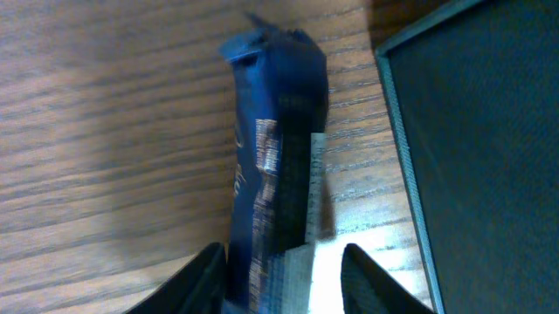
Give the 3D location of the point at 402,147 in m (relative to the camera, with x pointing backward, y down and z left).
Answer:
(-0.100, -0.004, -0.043)

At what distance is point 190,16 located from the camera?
9.1 cm

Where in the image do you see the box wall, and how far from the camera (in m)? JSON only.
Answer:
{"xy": [476, 174], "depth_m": 0.071}

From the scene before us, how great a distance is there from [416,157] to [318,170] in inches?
1.62

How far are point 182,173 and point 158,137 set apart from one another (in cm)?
1.5

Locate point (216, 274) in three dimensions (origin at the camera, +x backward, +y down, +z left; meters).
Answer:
(-0.081, 0.033, 0.019)

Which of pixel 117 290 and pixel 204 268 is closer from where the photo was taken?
pixel 204 268

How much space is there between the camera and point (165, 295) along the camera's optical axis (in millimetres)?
60

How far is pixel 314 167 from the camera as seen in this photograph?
0.075 m

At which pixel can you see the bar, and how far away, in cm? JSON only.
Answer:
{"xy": [275, 157], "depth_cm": 6.9}

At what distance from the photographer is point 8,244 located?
98 mm

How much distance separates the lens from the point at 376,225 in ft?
0.349

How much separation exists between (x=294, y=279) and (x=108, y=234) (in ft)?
0.228

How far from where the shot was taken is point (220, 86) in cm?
9.5

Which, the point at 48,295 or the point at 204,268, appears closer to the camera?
the point at 204,268

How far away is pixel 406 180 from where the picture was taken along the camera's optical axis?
0.103 metres

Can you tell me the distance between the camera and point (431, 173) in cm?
9.0
